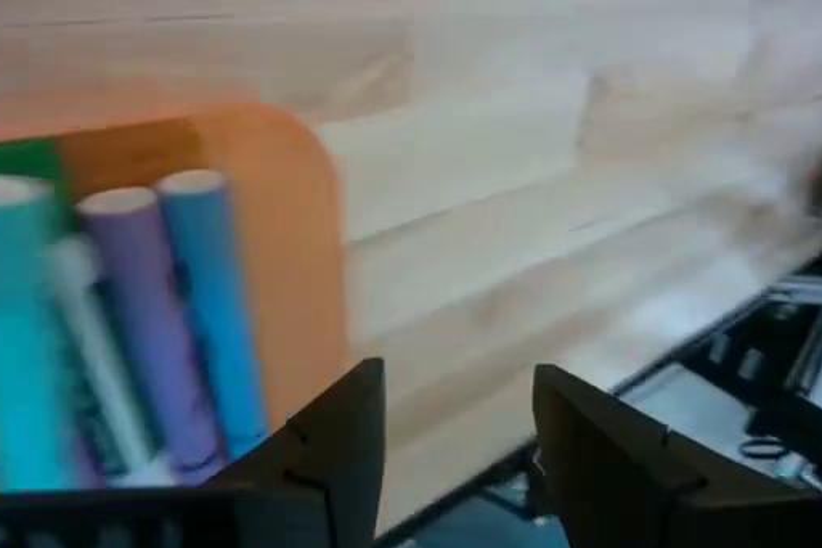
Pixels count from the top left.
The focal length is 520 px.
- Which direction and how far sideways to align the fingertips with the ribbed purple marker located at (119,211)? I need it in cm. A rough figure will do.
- left 8cm
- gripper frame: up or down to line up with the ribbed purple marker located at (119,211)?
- up
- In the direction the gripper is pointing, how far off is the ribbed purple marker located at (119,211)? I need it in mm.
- 24mm
